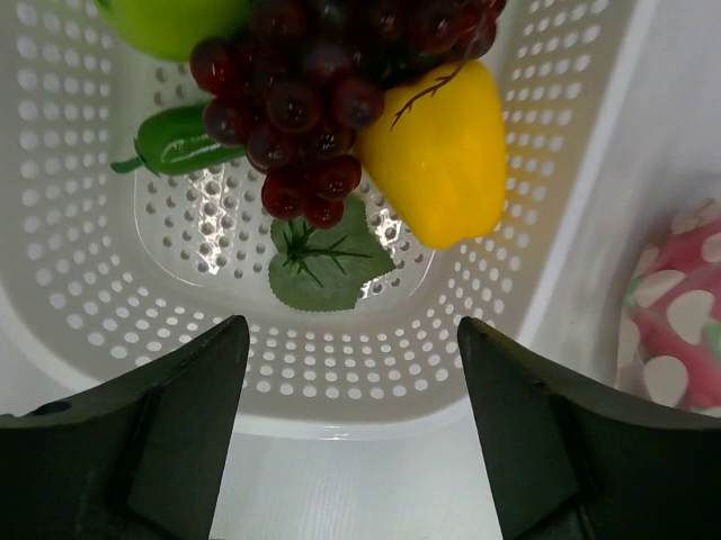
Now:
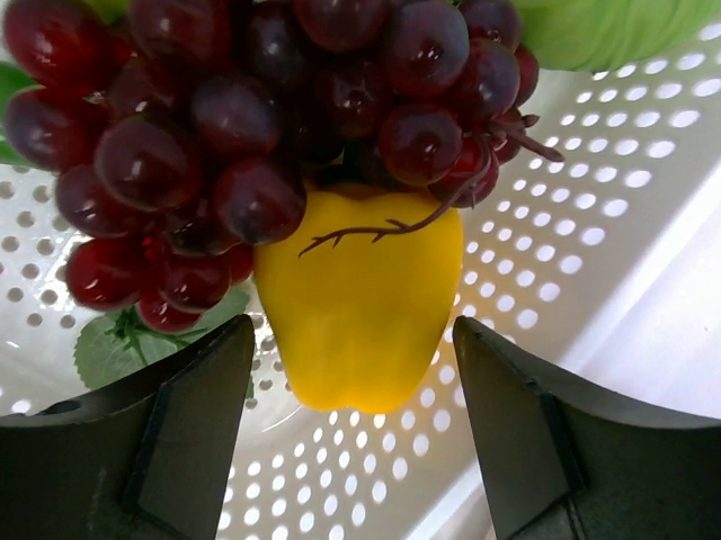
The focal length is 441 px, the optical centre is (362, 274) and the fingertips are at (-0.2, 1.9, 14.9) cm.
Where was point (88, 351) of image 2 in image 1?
[276, 282]
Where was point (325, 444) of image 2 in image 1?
[458, 285]
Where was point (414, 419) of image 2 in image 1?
[512, 229]
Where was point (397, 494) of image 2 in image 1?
[518, 278]
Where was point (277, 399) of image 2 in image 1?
[412, 271]
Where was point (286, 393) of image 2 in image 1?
[416, 264]
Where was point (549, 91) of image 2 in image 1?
out of view
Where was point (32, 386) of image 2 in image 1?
[256, 315]
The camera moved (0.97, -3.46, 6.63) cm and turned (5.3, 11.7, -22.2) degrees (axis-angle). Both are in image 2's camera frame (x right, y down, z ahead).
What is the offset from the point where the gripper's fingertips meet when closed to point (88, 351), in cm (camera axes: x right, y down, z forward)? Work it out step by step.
Match in image 1: (276, 282)
Lens distortion: small
With the camera's turn undone = (276, 282) rotated by (-5.3, -11.7, 22.2) degrees = (175, 270)
Shift in x = 175 − 88 = 87 px
Pixels from centre = 175 − 362 = -187 px
Depth = (focal length × move right − pixels from centre × move ahead) / shift = (441 × 0.97 − (-187) × 6.63) / 87 = (427.77 − (-1239.81)) / 87 = 1667.58 / 87 = 19.2 cm
Right of the camera ≈ -12.1 cm
Down from the camera ≈ 3.4 cm
Offset = (right, down, depth) − fingertips = (-12.1, 3.4, 19.2) − (-0.2, 1.9, 14.9) = (-11.9, 1.5, 4.3) cm
Between the fingers? no
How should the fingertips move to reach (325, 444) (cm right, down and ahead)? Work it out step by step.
Match in image 1: (458, 285)
Lens distortion: small
With the camera's turn undone = (458, 285) rotated by (-5.3, -11.7, 22.2) degrees = (350, 343)
Shift in y = 343 − 444 = -101 px
Pixels from centre = 343 − 274 = 69 px
Depth = (focal length × move down − pixels from centre × move ahead) / shift = (441 × (-3.46) − 69 × 6.63) / (-101) = (-1525.86 − 457.47) / (-101) = -1983.33 / (-101) = 19.6 cm
Right of the camera = (x − centre x) × depth / focal length = (325 − 362) × 19.6 / 441 = -1.6 cm
Down from the camera = (y − centre y) × depth / focal length = (444 − 274) × 19.6 / 441 = 7.6 cm
Offset = (right, down, depth) − fingertips = (-1.6, 7.6, 19.6) − (-0.2, 1.9, 14.9) = (-1.4, 5.7, 4.7) cm
Between the fingers? no
